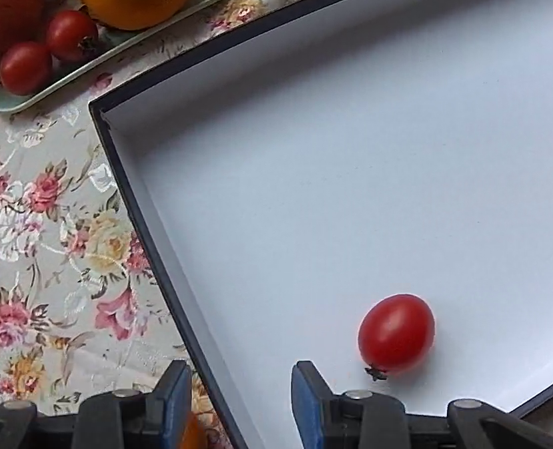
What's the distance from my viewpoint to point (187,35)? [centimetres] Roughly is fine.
Maybe 28 centimetres.
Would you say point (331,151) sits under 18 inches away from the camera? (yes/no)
yes
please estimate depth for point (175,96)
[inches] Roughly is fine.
It's roughly 10 inches from the lens.
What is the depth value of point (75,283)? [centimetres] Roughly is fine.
It's 24 centimetres away.
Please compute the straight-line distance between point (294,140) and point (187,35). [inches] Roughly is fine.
~4 inches
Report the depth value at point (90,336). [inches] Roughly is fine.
Somewhere near 9 inches.
